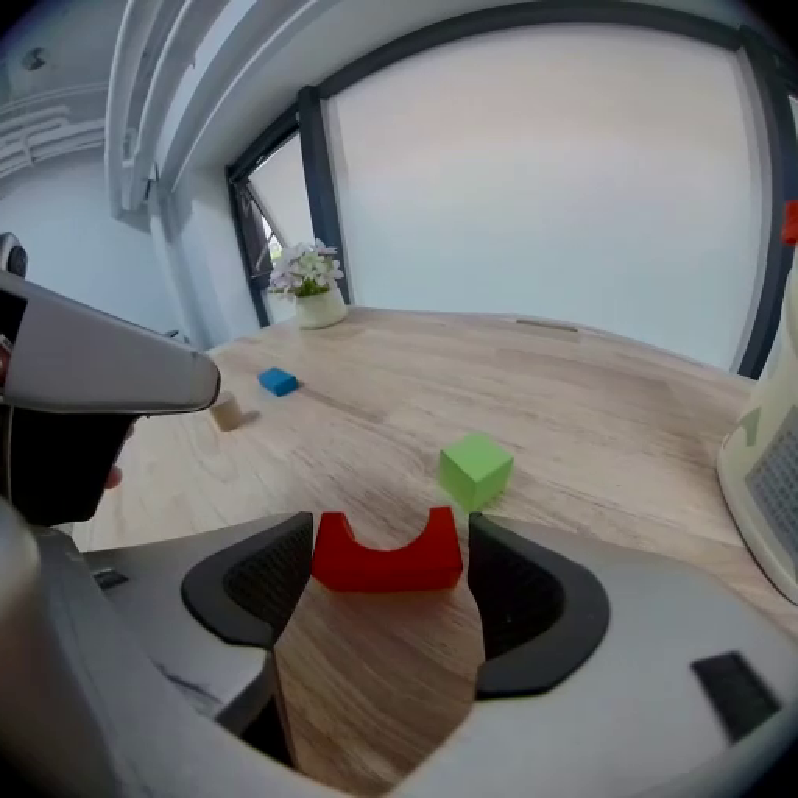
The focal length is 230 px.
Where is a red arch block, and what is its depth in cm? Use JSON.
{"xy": [429, 563], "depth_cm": 8.6}
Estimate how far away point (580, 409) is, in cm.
18.3
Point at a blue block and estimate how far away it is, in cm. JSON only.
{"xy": [276, 381], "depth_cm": 26.3}
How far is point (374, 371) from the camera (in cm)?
28.6
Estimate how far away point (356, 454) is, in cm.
17.1
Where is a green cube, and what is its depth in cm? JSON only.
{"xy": [474, 466], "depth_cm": 11.4}
